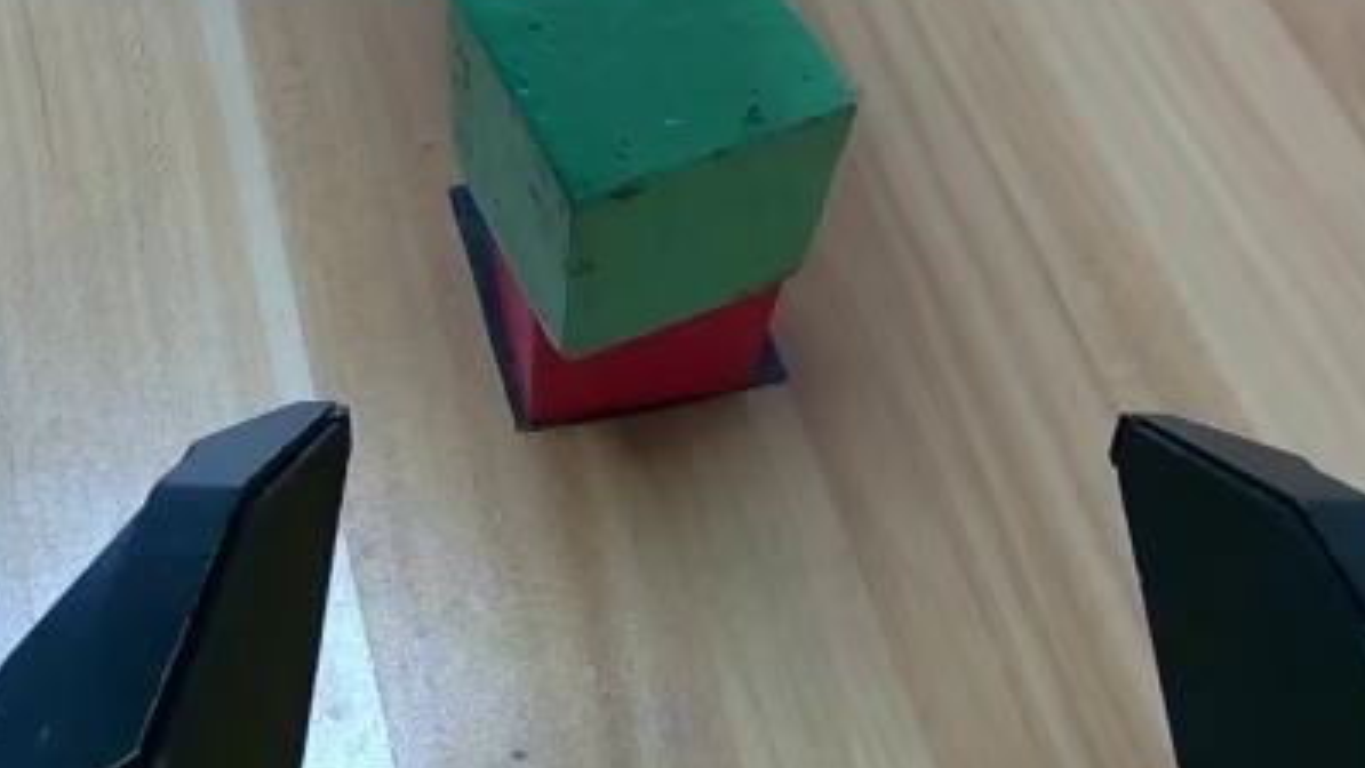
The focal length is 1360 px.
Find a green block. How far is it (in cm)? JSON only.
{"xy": [649, 101], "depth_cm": 16.7}
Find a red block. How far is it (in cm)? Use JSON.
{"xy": [701, 354], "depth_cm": 22.3}
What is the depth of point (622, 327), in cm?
19.1
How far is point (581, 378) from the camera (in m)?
0.22
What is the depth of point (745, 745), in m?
0.21
